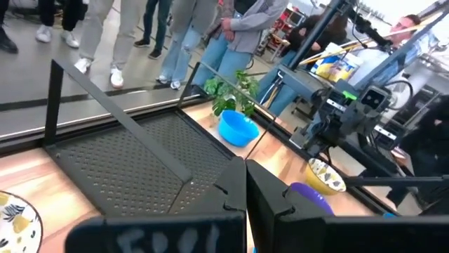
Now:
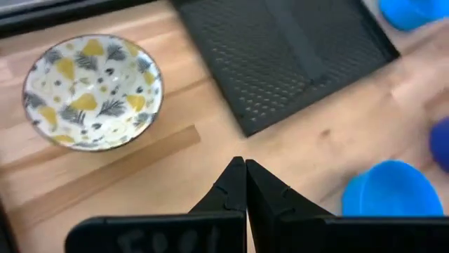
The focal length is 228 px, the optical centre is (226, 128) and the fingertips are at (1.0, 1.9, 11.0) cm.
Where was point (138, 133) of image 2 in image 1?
out of view
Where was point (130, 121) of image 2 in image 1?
out of view
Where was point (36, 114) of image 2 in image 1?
out of view
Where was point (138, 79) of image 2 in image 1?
[3, 230]
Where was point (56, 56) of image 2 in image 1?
out of view
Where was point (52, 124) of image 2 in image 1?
out of view
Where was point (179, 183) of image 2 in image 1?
out of view
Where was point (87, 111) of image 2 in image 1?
out of view
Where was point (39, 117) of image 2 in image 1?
out of view
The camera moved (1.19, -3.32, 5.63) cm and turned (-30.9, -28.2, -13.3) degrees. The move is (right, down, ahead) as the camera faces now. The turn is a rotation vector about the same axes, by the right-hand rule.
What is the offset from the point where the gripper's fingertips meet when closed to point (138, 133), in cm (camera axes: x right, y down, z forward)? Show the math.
In image 1: out of view, so can't triangulate
Depth by eye ≈ 21.4 cm
Right of the camera = (x − centre x) × depth ÷ focal length = (138 − 226) × 21.4 ÷ 228 = -8.3 cm
Down from the camera = (y − centre y) × depth ÷ focal length = (133 − 128) × 21.4 ÷ 228 = 0.5 cm
Offset = (right, down, depth) − fingertips = (-8.3, 0.5, 21.4) − (1.0, 1.9, 11.0) = (-9.3, -1.4, 10.4) cm
Would closing now pinch that exact spot? no
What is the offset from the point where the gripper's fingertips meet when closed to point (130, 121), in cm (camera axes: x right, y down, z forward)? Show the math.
In image 1: out of view, so can't triangulate
Depth by eye ≈ 25.2 cm
Right of the camera = (x − centre x) × depth ÷ focal length = (130 − 226) × 25.2 ÷ 228 = -10.6 cm
Down from the camera = (y − centre y) × depth ÷ focal length = (121 − 128) × 25.2 ÷ 228 = -0.8 cm
Offset = (right, down, depth) − fingertips = (-10.6, -0.8, 25.2) − (1.0, 1.9, 11.0) = (-11.6, -2.7, 14.2) cm
Would closing now pinch that exact spot? no
